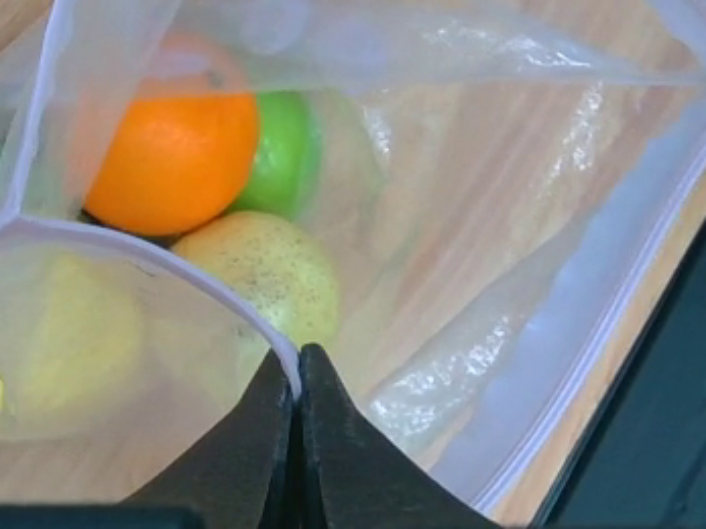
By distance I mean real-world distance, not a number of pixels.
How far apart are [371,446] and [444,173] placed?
355 millimetres

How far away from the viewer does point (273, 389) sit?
11.9 centimetres

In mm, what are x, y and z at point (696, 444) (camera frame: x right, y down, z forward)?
(192, 101, 455)

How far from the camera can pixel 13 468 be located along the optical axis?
35.4 cm

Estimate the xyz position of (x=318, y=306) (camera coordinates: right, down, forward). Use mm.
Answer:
(-12, 15, 279)

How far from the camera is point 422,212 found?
1.422 feet

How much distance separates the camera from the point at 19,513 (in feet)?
0.107

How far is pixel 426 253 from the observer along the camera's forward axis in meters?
0.431

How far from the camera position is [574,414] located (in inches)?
17.43

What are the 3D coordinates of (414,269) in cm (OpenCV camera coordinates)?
(3.2, 0.3, 42.8)

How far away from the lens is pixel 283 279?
0.273 m

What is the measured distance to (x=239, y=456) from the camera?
0.092 meters

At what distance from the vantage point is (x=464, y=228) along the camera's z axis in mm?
442
